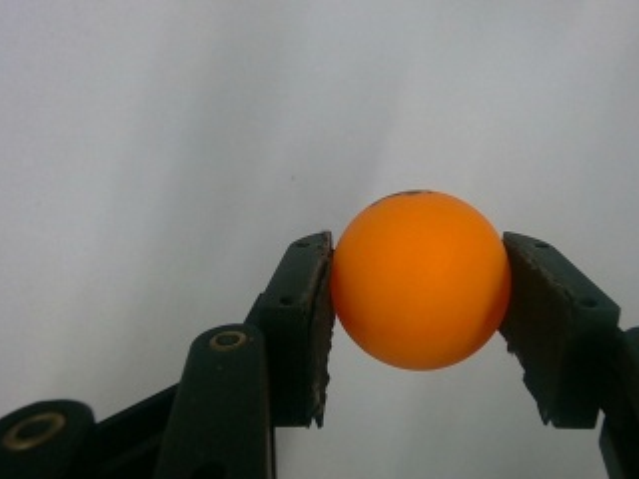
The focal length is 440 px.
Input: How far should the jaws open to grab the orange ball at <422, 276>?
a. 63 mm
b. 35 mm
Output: b. 35 mm
